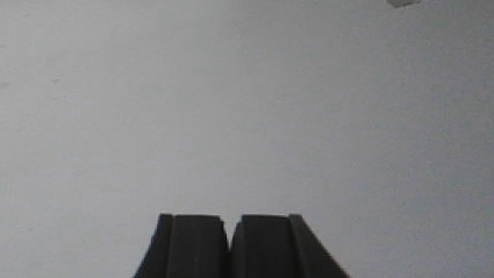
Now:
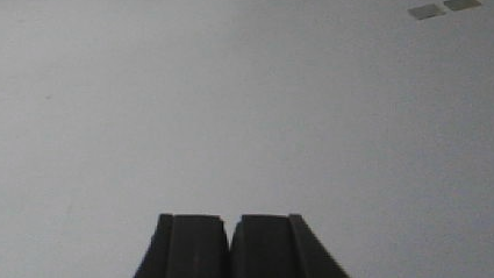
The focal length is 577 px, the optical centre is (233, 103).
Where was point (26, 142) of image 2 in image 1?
[34, 120]
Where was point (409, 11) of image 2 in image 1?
[388, 0]
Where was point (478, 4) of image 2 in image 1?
out of view
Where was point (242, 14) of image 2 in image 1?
[233, 6]
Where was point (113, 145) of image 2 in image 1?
[114, 120]
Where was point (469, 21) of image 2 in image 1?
[439, 8]
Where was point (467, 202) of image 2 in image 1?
[425, 158]
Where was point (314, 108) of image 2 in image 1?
[296, 85]
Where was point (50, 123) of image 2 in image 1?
[56, 103]
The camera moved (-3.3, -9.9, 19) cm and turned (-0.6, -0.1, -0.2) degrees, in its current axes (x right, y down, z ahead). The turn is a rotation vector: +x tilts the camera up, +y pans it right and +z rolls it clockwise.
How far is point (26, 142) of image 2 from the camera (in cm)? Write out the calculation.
Same point in image 1: (34, 120)
Lens distortion: small
Corrected for the turn = (34, 120) rotated by (0.6, 0.1, 0.2) degrees = (35, 113)
Parallax in y = 113 − 142 = -29 px
Pixels from centre = 113 − 103 = 10 px
Depth = (focal length × move down − pixels from centre × move ahead) / parallax = (577 × (-9.9) − 10 × 19) / (-29) = (-5712.3 − 190) / (-29) = -5902.3 / (-29) = 203.5 cm
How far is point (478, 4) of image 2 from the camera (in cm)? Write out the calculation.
Same point in image 1: out of view, so can't triangulate
Estimated depth ≈ 218.8 cm
